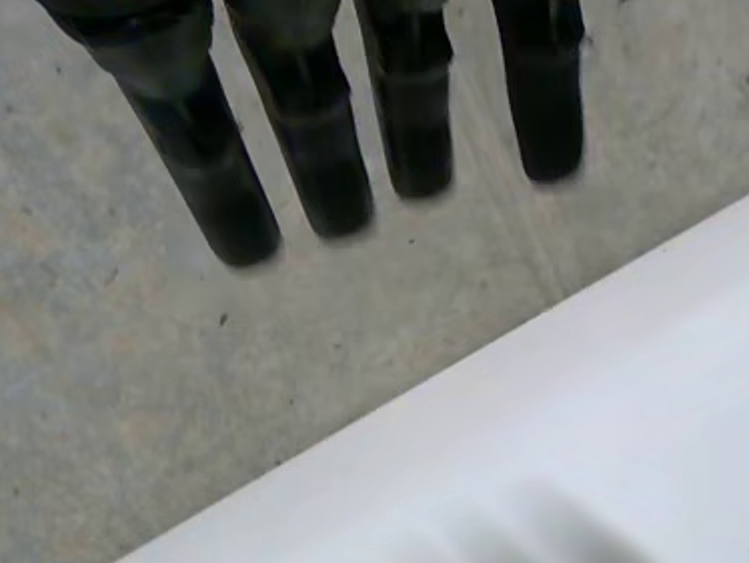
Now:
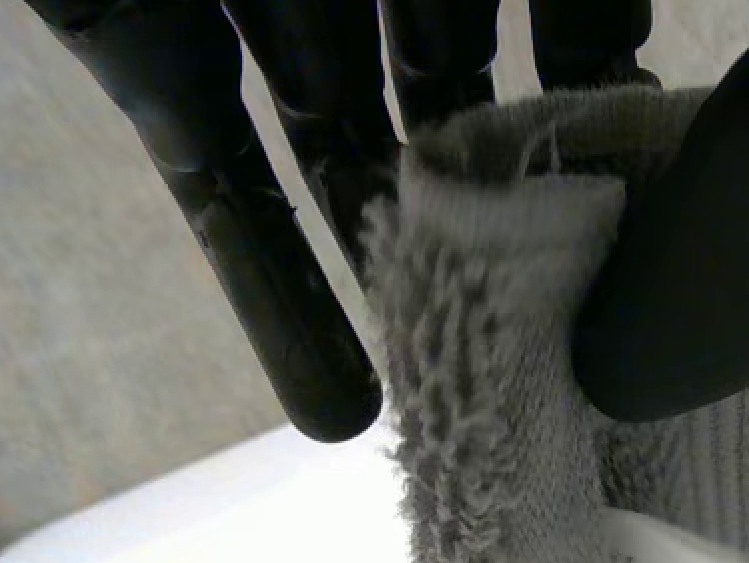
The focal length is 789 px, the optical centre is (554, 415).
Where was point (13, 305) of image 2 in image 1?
out of view
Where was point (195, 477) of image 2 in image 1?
out of view
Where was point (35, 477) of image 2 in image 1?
out of view
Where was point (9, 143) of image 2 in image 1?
out of view
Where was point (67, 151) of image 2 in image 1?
out of view
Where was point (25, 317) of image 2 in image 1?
out of view
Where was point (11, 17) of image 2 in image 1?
out of view
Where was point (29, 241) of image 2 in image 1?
out of view
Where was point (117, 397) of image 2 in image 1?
out of view
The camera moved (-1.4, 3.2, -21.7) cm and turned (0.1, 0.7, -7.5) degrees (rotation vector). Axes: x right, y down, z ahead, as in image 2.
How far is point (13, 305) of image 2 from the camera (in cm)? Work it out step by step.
In image 1: out of view, so can't triangulate
Depth ~ 62.0 cm
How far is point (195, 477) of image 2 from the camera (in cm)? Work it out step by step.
In image 1: out of view, so can't triangulate
Depth ~ 65.4 cm
